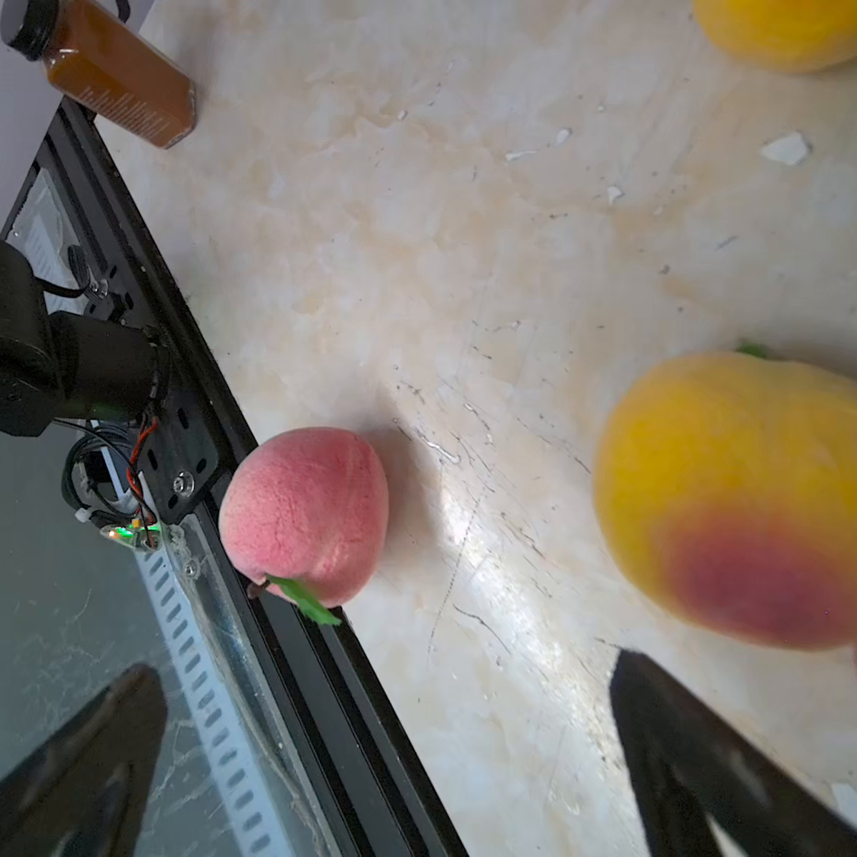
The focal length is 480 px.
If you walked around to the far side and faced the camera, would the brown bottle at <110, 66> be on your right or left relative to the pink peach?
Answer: right
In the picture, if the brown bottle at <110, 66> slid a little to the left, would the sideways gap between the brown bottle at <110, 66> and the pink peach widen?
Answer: yes
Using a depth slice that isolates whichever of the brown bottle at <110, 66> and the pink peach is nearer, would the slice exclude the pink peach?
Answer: no
